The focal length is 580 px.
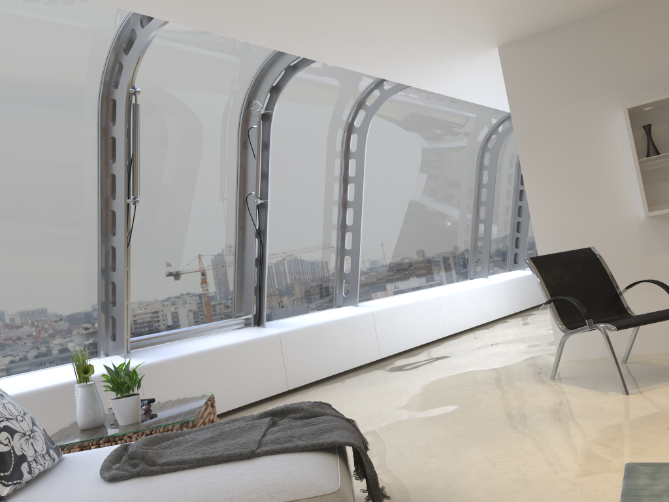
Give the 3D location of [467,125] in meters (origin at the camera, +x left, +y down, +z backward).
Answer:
(-2.04, -1.92, -8.87)

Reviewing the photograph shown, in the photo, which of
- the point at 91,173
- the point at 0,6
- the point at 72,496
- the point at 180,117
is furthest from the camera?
the point at 180,117

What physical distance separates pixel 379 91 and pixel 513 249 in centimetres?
549

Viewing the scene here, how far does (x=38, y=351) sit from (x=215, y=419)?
5.87 ft

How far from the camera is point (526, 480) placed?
2.55 m

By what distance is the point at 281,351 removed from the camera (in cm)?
580

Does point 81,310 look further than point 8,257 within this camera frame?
Yes

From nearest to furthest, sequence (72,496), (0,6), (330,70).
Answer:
(72,496) < (0,6) < (330,70)

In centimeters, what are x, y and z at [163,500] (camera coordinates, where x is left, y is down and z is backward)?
(51, 74, -172)

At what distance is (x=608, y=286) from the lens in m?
4.51

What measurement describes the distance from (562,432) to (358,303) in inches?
161

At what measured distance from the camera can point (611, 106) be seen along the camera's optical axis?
4889mm

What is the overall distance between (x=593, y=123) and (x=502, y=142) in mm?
4516

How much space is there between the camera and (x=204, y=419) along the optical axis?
3307mm

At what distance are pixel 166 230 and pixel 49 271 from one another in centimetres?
108

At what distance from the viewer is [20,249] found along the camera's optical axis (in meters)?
4.37

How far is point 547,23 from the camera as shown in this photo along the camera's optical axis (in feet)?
16.3

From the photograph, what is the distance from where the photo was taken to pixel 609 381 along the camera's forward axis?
13.4 feet

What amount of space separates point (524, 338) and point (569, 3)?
12.6ft

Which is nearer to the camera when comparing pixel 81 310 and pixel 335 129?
pixel 81 310

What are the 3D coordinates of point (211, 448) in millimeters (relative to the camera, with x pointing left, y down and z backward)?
(441, 707, -2073)

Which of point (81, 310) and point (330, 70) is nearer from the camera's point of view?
point (81, 310)

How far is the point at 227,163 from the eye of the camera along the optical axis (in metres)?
5.74
